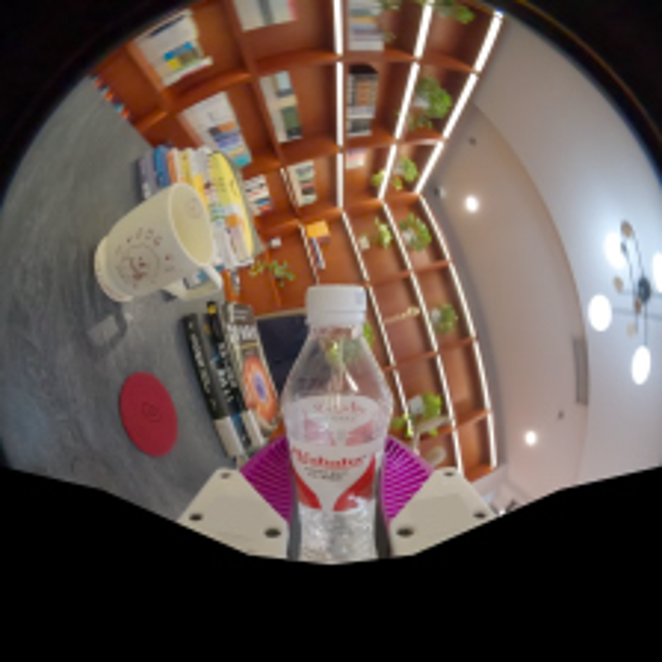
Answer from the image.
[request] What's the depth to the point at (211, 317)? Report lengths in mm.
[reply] 358 millimeters
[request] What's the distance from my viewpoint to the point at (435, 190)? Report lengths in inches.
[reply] 88.9 inches
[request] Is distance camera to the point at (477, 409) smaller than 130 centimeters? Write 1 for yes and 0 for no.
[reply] 0
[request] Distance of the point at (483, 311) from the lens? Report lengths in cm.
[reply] 221.7 centimeters
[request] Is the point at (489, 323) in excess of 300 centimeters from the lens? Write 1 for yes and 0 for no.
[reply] 0
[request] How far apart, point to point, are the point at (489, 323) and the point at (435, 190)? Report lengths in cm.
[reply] 146.2 centimeters
